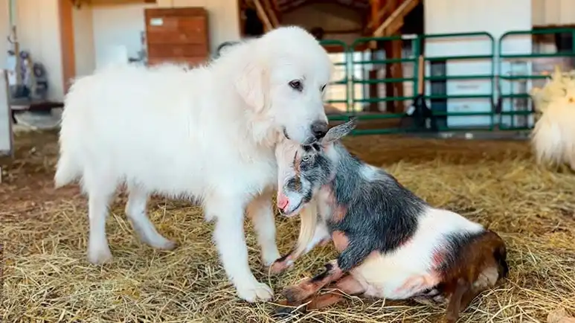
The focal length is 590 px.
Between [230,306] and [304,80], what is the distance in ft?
3.13

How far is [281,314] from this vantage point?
2.26m

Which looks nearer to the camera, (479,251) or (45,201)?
(479,251)

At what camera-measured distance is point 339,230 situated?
2314 millimetres

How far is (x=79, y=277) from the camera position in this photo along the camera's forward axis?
279 centimetres

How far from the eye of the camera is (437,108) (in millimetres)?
8773

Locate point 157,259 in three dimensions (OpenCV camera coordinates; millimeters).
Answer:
(-670, 504, 3053)

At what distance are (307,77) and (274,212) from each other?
1.53m

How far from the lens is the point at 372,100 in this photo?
8188 mm

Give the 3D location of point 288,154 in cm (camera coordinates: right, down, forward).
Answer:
(0, -3, 229)

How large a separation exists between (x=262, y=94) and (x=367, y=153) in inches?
170

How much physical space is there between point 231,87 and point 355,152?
13.9ft

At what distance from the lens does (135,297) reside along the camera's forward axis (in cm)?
253

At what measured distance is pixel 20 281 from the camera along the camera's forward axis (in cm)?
273

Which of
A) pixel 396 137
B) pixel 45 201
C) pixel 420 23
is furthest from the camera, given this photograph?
pixel 420 23

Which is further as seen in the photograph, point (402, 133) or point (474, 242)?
point (402, 133)

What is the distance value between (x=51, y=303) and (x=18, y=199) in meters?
2.32

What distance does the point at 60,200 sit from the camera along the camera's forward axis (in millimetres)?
4418

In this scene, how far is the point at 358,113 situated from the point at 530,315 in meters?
9.71

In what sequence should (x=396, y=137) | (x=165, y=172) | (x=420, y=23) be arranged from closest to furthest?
1. (x=165, y=172)
2. (x=396, y=137)
3. (x=420, y=23)

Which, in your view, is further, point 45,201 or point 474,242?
point 45,201

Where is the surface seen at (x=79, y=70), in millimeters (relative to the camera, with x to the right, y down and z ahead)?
(-4734, -2071, 13477)

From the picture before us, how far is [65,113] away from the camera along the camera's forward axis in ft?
10.3
